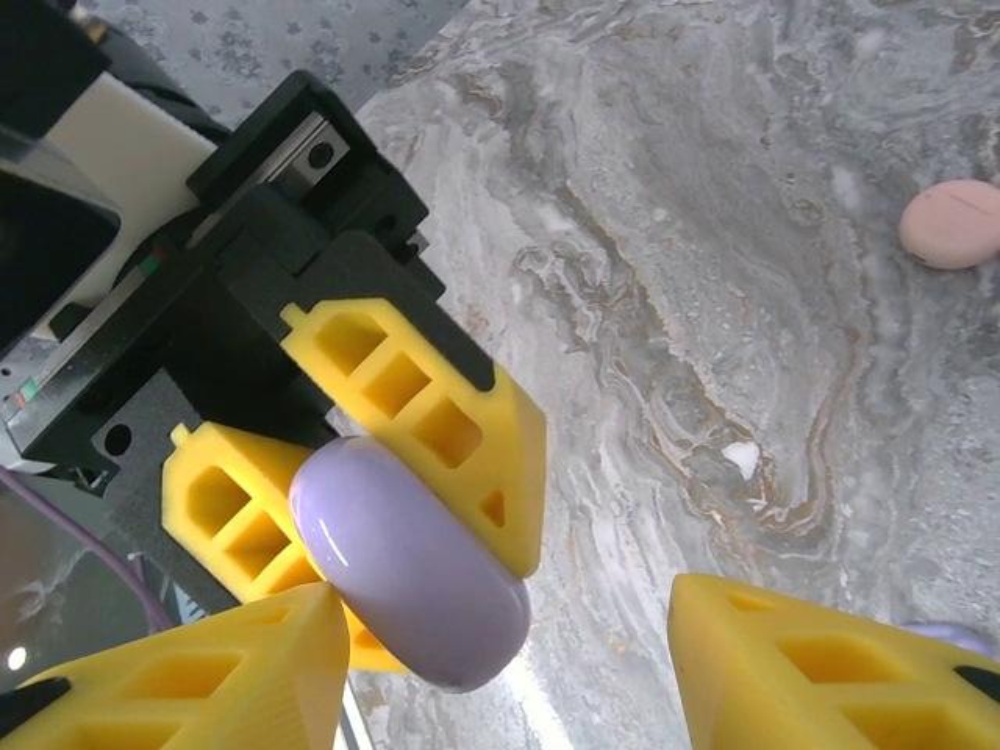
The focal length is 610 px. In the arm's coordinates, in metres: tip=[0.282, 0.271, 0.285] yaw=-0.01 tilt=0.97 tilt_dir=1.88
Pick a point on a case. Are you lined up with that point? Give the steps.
Case: pixel (408, 564)
Spot straight below the gripper: (509, 606)
Gap right in the image ≈ -0.008 m
Gap up in the image ≈ 0.005 m
Image right, in the arm's axes = (cos(yaw), sin(yaw)) = (cos(-0.01), sin(-0.01)) = (1.000, -0.010)
Image up, in the arm's axes = (-sin(yaw), cos(yaw)) = (0.010, 1.000)
Move = gap right * image right + gap up * image up = -0.008 * (1.000, -0.010) + 0.005 * (0.010, 1.000) = (-0.008, 0.005) m
New position = tip + move = (0.282, 0.271) + (-0.008, 0.005) = (0.274, 0.276) m
Length of the move = sqrt((-0.008)^2 + 0.005^2) = 0.009 m
Lined up (within 0.02 m)? 0.009 < 0.02, so yes
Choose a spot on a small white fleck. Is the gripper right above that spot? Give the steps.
Small white fleck: pixel (741, 458)
Spot straight below the gripper: (509, 606)
Gap right in the image ≈ 0.022 m
Gap up in the image ≈ 0.095 m
Image right, in the arm's axes = (cos(yaw), sin(yaw)) = (cos(-0.01), sin(-0.01)) = (1.000, -0.010)
Image up, in the arm's axes = (-sin(yaw), cos(yaw)) = (0.010, 1.000)
Move = gap right * image right + gap up * image up = 0.022 * (1.000, -0.010) + 0.095 * (0.010, 1.000) = (0.023, 0.095) m
New position = tip + move = (0.282, 0.271) + (0.023, 0.095) = (0.305, 0.366) m
Length of the move = sqrt(0.023^2 + 0.095^2) = 0.098 m
Lined up (within 0.02 m)? 0.098 >= 0.02, so no
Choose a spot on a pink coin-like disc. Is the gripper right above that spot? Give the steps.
Pink coin-like disc: pixel (949, 224)
Spot straight below the gripper: (509, 606)
Gap right in the image ≈ 0.146 m
Gap up in the image ≈ 0.197 m
Image right, in the arm's axes = (cos(yaw), sin(yaw)) = (cos(-0.01), sin(-0.01)) = (1.000, -0.010)
Image up, in the arm's axes = (-sin(yaw), cos(yaw)) = (0.010, 1.000)
Move = gap right * image right + gap up * image up = 0.146 * (1.000, -0.010) + 0.197 * (0.010, 1.000) = (0.148, 0.196) m
New position = tip + move = (0.282, 0.271) + (0.148, 0.196) = (0.430, 0.467) m
Length of the move = sqrt(0.148^2 + 0.196^2) = 0.246 m
Lined up (within 0.02 m)? 0.246 >= 0.02, so no
